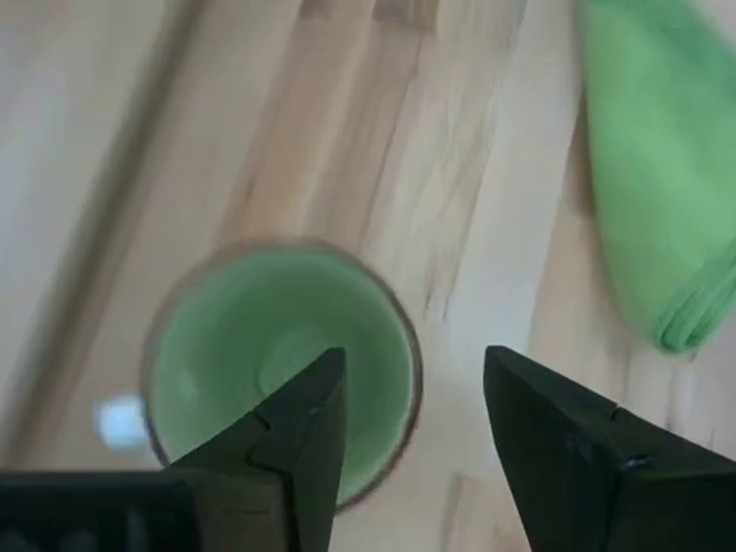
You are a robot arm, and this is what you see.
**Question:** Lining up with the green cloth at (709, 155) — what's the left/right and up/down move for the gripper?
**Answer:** 16.4 cm right, 2.6 cm up

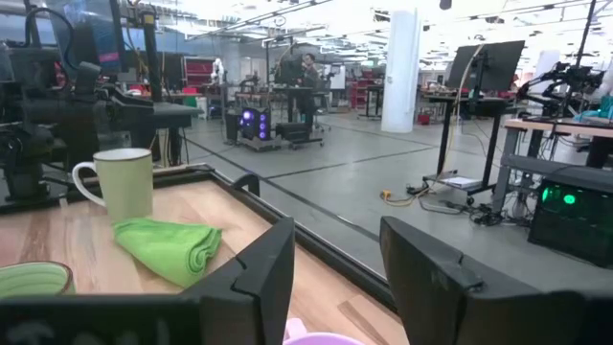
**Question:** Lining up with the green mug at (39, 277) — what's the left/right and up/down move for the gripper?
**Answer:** 22.9 cm left, 11.1 cm down

